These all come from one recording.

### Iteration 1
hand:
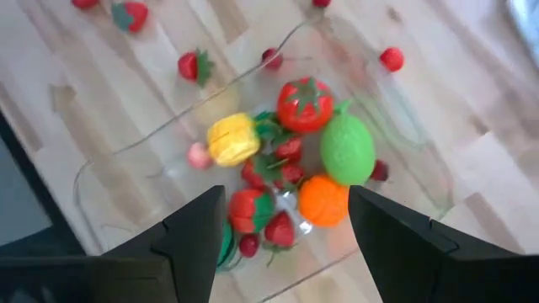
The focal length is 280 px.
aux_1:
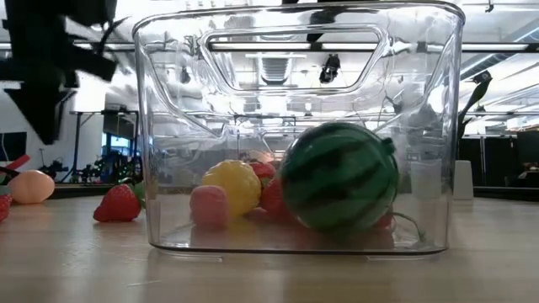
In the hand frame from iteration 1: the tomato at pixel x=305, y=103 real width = 5.3 centimetres.

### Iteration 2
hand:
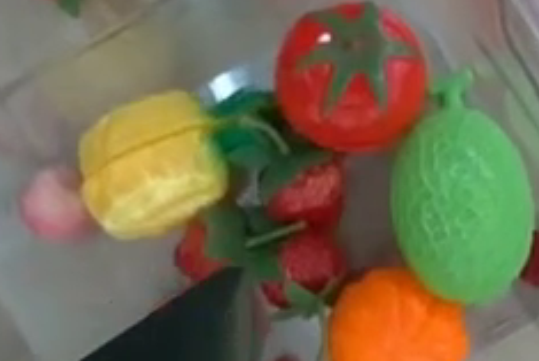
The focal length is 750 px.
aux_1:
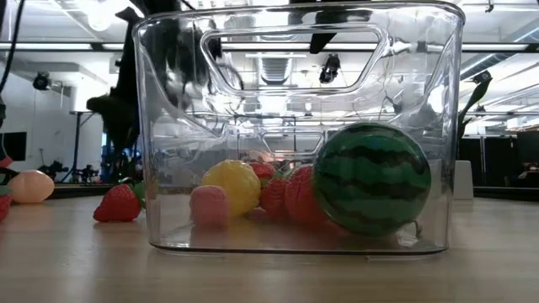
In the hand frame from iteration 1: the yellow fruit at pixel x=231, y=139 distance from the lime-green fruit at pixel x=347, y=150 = 10.9 centimetres.
